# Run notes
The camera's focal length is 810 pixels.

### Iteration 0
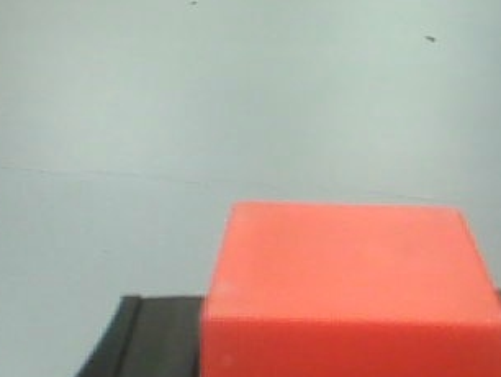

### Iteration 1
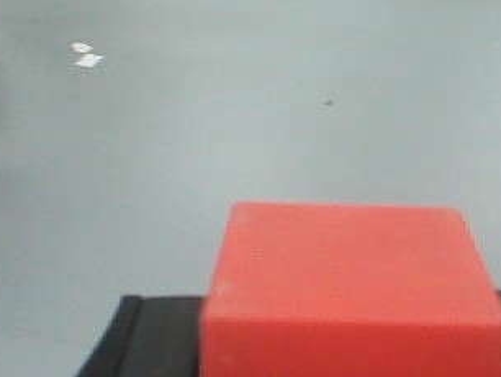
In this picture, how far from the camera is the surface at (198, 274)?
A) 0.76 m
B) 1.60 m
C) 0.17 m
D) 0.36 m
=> B
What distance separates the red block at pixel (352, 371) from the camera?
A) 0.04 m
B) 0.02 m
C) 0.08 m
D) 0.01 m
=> C
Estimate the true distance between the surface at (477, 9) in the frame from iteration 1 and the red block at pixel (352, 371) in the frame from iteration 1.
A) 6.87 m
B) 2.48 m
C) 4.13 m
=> B
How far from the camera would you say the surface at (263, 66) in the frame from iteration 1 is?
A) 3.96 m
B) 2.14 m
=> B
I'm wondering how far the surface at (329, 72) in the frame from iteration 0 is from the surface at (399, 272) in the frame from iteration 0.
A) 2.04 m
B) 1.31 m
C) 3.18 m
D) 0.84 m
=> A
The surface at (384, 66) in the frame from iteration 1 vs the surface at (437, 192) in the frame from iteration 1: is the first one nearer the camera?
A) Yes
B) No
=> B
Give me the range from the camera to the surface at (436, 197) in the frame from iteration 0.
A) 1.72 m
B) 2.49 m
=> A
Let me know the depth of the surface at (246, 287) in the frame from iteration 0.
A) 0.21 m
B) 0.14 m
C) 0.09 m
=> C
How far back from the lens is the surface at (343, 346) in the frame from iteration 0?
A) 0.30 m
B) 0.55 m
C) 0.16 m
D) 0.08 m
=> D
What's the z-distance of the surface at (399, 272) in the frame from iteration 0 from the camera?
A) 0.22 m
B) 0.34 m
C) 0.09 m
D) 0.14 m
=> C
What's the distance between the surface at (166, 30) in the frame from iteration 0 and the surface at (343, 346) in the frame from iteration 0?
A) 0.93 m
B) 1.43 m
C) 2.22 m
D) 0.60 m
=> C
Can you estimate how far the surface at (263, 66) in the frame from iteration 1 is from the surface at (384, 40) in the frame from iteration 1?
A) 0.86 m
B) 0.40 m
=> B
